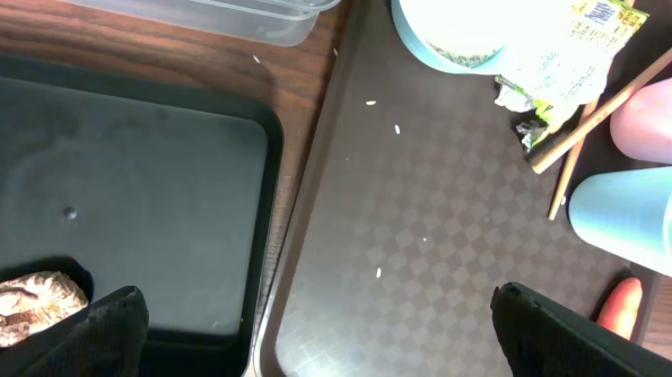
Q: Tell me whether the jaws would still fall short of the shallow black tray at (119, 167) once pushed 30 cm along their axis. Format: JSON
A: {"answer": false}
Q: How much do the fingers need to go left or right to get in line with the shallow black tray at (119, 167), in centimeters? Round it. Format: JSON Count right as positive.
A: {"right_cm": -14}
